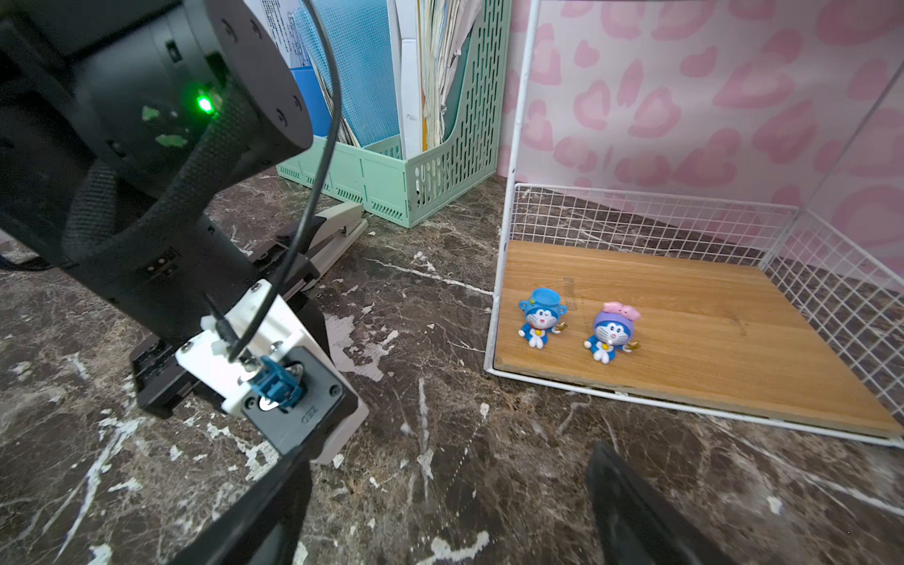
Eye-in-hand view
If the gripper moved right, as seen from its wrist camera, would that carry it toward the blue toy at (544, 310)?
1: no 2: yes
2
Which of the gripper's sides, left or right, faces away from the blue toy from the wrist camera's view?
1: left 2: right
1
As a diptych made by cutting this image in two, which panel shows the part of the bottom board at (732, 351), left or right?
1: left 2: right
2
